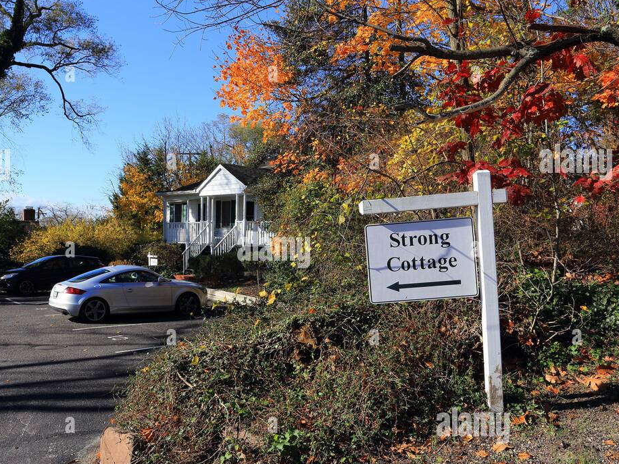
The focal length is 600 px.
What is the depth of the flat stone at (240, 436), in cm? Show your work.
Opposite edges: (223, 431), (263, 443)
Physical size ≈ 35.1 cm
Size in pixels = √((263 − 223)² + (443 − 431)²) = 42 px
Depth = focal length × physical size ÷ size in pixels = 600 × 35.1 ÷ 42 = 501.4 cm
